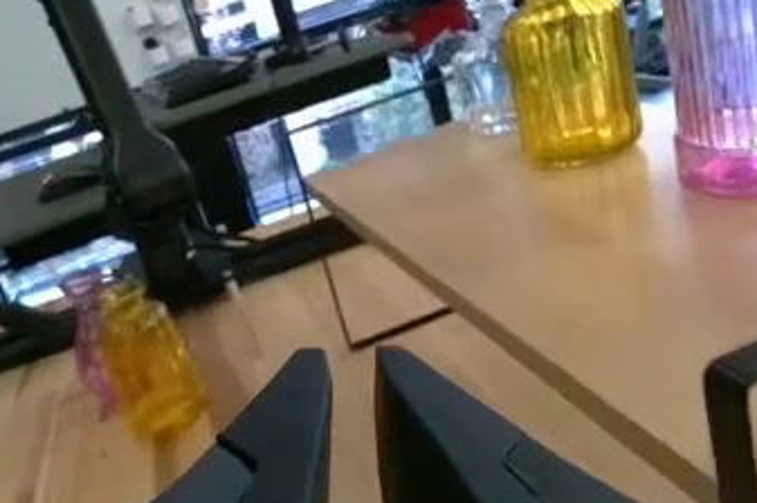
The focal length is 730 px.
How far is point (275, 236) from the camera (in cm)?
83.0
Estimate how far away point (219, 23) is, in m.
3.18
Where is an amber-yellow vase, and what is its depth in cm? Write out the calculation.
Pixel: (569, 48)
Edges: (510, 73), (630, 53)
Span in the image = √((630 - 510)² + (73 - 53)²) = 122 px
Real span ≈ 5.8 cm
Depth = focal length · real span / span in the image = 730 · 5.8 / 122 = 34.7 cm
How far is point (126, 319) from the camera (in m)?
0.53
